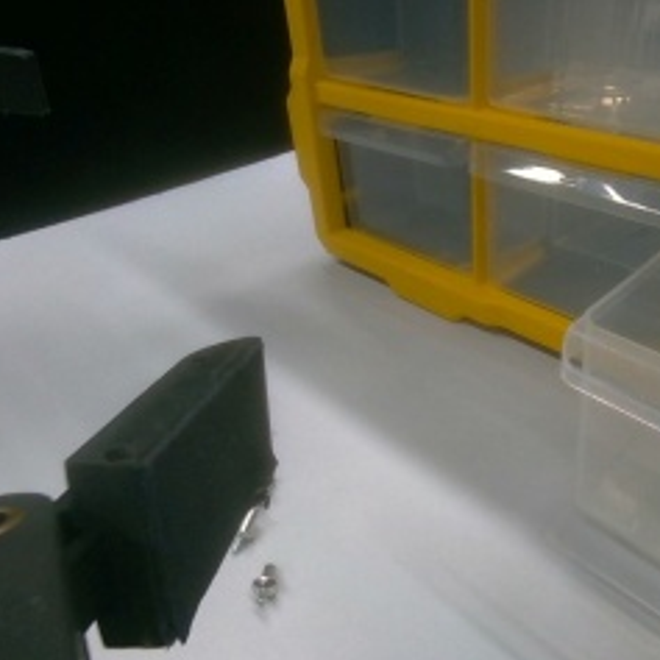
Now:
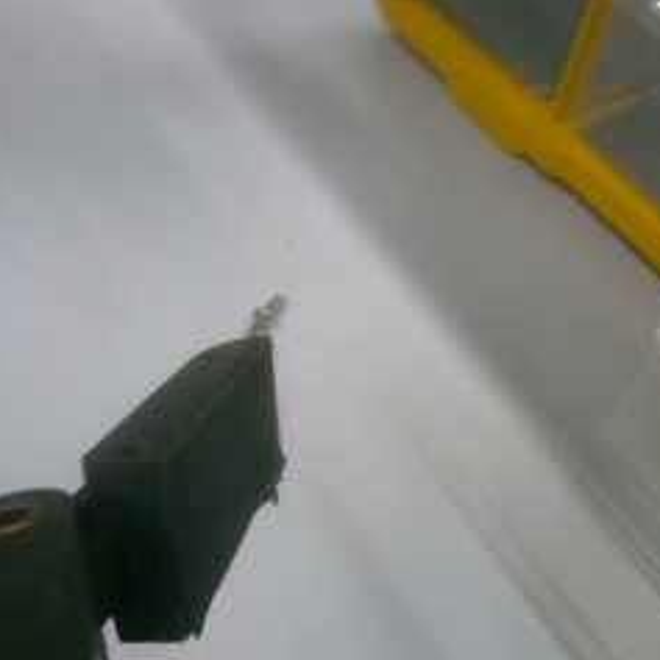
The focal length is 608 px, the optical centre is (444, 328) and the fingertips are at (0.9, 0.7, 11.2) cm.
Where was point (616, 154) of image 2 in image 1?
[538, 294]
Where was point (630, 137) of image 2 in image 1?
[548, 280]
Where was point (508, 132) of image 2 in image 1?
[444, 303]
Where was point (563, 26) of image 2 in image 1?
[462, 214]
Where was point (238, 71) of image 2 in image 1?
[215, 316]
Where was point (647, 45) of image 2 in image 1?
[537, 207]
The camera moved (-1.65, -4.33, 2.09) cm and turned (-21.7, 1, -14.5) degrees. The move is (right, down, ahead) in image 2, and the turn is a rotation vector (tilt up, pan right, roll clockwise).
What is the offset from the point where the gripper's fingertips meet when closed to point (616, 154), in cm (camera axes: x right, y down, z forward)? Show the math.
Match in image 1: (538, 294)
Lens distortion: small
Without the rotation = (538, 294) rotated by (21.7, -1, 14.5) degrees = (572, 76)
Shift in y = 76 - 154 = -78 px
Pixels from centre = 76 - 328 = -252 px
Depth = (focal length · move down - pixels from centre · move ahead) / shift = (608 · (-4.33) - (-252) · 2.09) / (-78) = (-2632.64 - (-526.68)) / (-78) = -2105.96 / (-78) = 27.0 cm
Right of the camera = (x - centre x) · depth / focal length = (616 - 444) · 27.0 / 608 = 7.6 cm
Down from the camera = (y - centre y) · depth / focal length = (154 - 328) · 27.0 / 608 = -7.7 cm
From the fingertips = (right, down, depth) - fingertips = (7.6, -7.7, 27.0) - (0.9, 0.7, 11.2) = (6.7, -8.4, 15.8) cm
Between the fingers? no
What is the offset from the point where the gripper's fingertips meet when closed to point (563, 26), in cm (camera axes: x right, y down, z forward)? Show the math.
Match in image 1: (462, 214)
Lens distortion: small
Without the rotation = (462, 214) rotated by (21.7, -1, 14.5) degrees = (518, -45)
Shift in y = -45 - 26 = -71 px
Pixels from centre = -45 - 328 = -373 px
Depth = (focal length · move down - pixels from centre · move ahead) / shift = (608 · (-4.33) - (-373) · 2.09) / (-71) = (-2632.64 - (-779.57)) / (-71) = -1853.07 / (-71) = 26.1 cm
Right of the camera ≈ 5.2 cm
Down from the camera ≈ -13.1 cm
From the fingertips = (right, down, depth) - fingertips = (5.2, -13.1, 26.1) - (0.9, 0.7, 11.2) = (4.3, -13.8, 14.9) cm
Between the fingers? no
